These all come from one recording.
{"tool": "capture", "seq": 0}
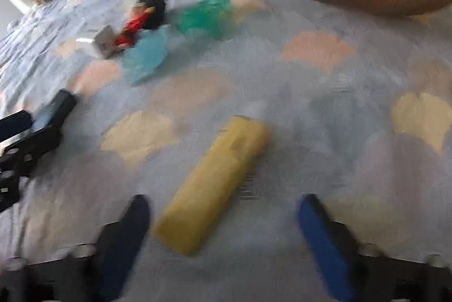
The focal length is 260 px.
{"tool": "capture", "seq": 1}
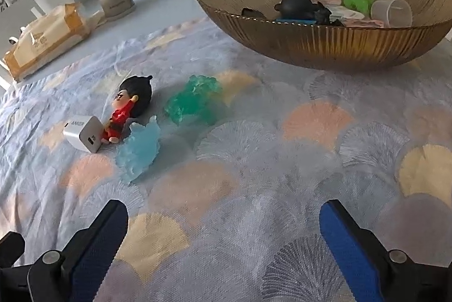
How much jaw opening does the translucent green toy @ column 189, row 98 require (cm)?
4.4 cm
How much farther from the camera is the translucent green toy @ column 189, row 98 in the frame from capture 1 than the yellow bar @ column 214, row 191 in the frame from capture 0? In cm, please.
8.1 cm
